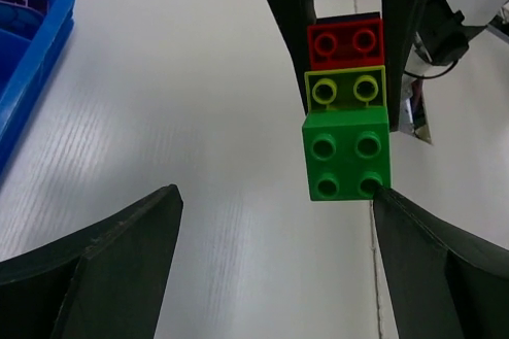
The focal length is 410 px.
Loading items starting from the right side of the image, is the red studded plastic brick near (339, 44) loaded before or after the purple lego near (9, 2)?
Answer: before
If the photo were cut vertically halfway between the red studded plastic brick near (339, 44) and the purple lego near (9, 2), would the red studded plastic brick near (339, 44) be on the left or right piece?
Answer: right
If a depth map placed the purple lego near (9, 2) at the distance where the red studded plastic brick near (339, 44) really is, would the mapped distance for the purple lego near (9, 2) be too low or too high?
Answer: too low
